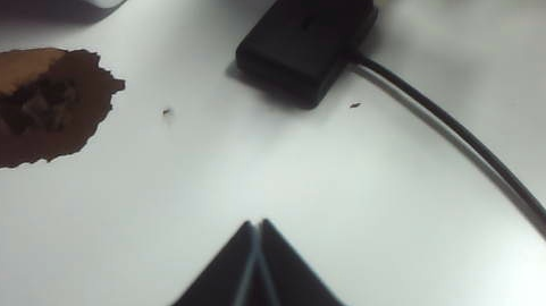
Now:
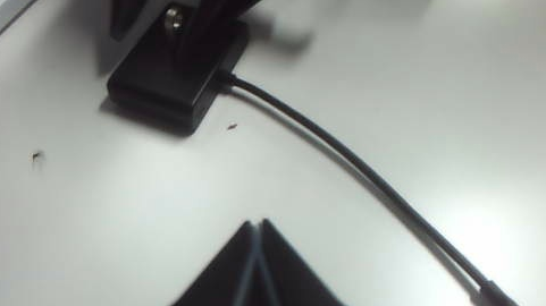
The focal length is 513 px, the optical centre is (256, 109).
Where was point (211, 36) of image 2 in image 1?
[344, 11]
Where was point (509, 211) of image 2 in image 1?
out of view
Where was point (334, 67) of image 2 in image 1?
[467, 54]
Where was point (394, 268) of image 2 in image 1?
[520, 270]
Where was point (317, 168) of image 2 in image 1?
[442, 157]
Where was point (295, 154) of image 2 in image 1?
[420, 140]
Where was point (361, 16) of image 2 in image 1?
[500, 1]
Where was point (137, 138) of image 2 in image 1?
[261, 106]
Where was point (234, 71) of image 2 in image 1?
[360, 49]
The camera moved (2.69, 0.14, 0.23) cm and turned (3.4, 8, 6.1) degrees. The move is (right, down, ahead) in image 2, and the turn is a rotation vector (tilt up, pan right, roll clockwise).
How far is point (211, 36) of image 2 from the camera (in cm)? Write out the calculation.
Match in image 1: (344, 11)
Lens distortion: small
Without the rotation = (344, 11) rotated by (-3.4, -8, -6.1) degrees = (262, 38)
Disparity in x = 262 - 211 = 51 px
Pixels from centre = 262 - 256 = 6 px
Depth = (focal length * move right - pixels from centre * move ahead) / disparity = (513 * 2.69 - 6 * 0.23) / 51 = (1379.97 - 1.38) / 51 = 1378.59 / 51 = 27.0 cm
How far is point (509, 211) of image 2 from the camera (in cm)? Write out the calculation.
Match in image 1: out of view, so can't triangulate
Depth by eye ~ 24.1 cm
